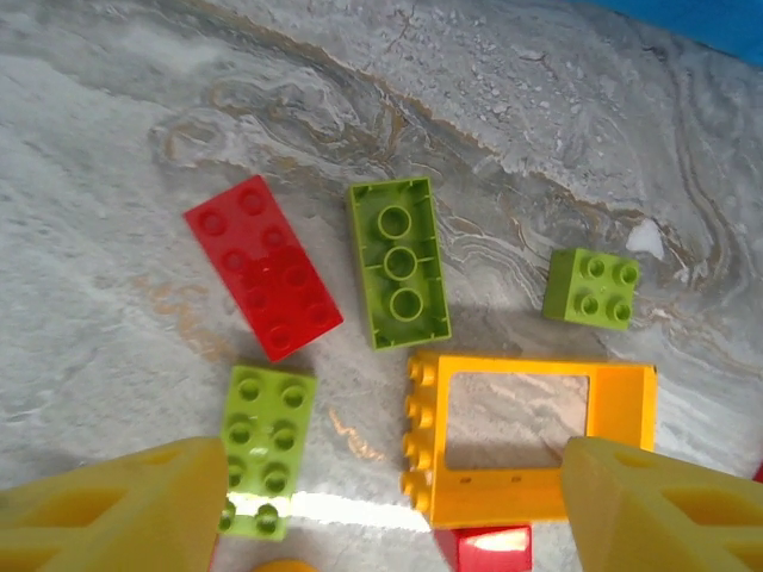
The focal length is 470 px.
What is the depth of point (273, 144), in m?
0.190
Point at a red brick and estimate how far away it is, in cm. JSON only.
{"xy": [264, 268], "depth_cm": 17.2}
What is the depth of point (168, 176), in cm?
18.2
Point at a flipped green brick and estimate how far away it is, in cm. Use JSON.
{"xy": [399, 263], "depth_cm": 18.5}
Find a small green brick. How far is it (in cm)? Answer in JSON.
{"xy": [590, 290], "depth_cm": 20.0}
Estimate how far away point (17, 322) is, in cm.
17.3
